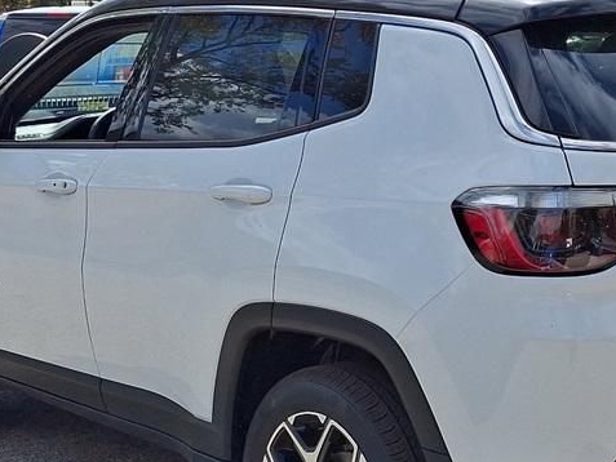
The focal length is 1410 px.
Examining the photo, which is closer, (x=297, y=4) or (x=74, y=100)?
(x=297, y=4)

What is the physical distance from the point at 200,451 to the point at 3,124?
166cm

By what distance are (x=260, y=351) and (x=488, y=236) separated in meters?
1.01

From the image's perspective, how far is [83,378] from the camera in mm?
4712

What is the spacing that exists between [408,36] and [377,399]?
0.94 metres

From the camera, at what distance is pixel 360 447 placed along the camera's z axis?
11.6ft

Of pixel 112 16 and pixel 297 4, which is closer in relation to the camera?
pixel 297 4

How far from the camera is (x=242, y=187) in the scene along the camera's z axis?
3.93 meters

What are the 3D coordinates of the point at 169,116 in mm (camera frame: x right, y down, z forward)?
(-427, -354, 4416)

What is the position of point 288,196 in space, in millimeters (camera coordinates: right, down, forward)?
(-51, -91, 3789)

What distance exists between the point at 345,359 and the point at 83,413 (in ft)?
4.54

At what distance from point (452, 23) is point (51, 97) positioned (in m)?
2.14

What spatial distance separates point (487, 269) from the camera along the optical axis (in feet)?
10.5

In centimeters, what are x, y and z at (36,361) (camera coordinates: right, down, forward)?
(-95, 46, 496)

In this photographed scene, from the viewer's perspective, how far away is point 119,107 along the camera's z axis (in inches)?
185

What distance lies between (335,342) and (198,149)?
79 cm

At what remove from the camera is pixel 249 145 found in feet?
13.1

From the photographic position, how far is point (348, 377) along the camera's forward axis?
3610 mm

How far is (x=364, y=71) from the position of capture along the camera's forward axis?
12.3 ft

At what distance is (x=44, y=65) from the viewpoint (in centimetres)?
512
